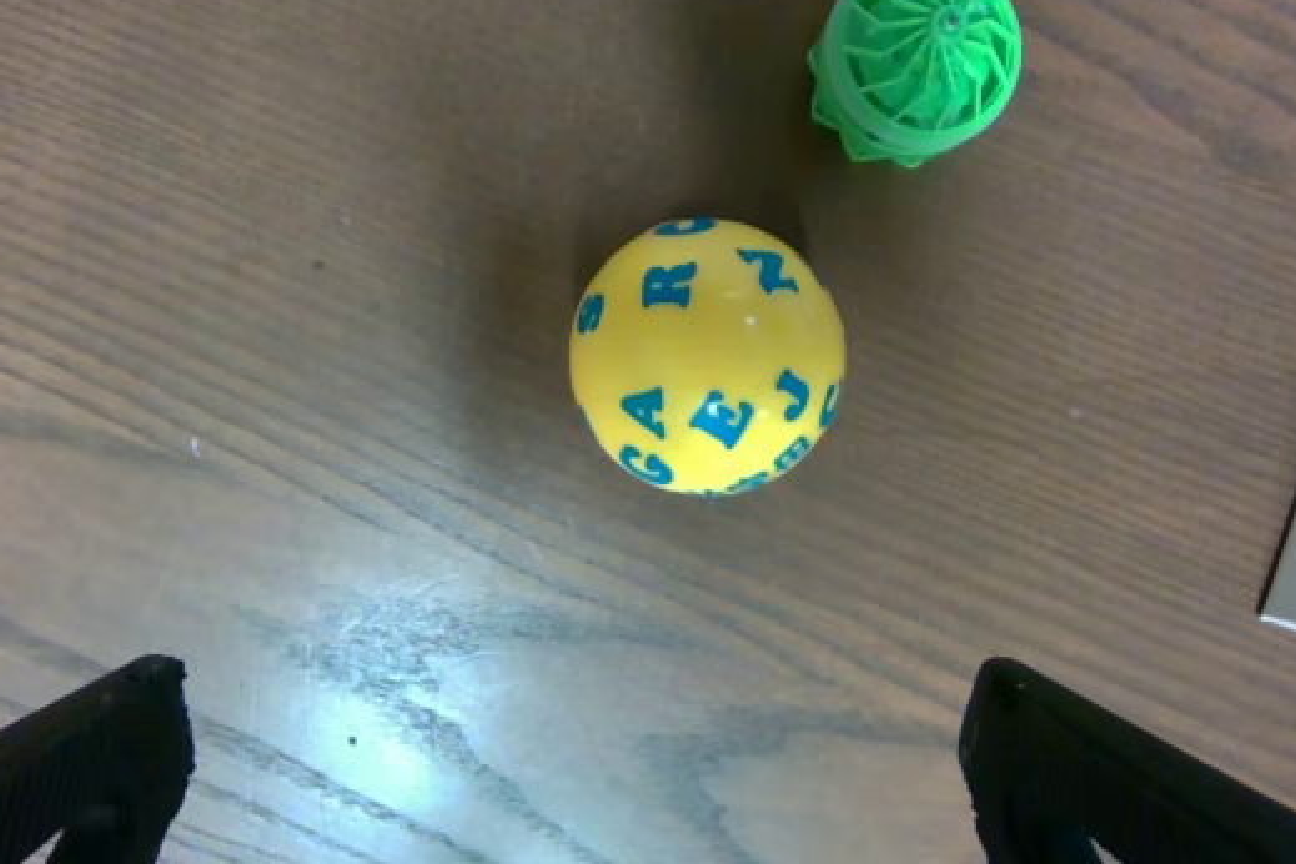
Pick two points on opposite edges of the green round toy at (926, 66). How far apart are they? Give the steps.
True span ≈ 5.3 cm
Edge pixels: (810, 66), (1020, 66)
Apparent span = 1020 - 810 = 210 px
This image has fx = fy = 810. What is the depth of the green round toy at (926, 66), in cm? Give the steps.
Distance = focal length × true span / apparent span = 810 × 5.3 / 210 = 20.4 cm
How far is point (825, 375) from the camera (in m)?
0.177
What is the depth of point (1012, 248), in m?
0.233
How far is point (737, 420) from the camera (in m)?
0.171
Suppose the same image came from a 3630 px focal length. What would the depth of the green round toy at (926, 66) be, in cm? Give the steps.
Distance = focal length × true span / apparent span = 3630 × 5.3 / 210 = 91.6 cm
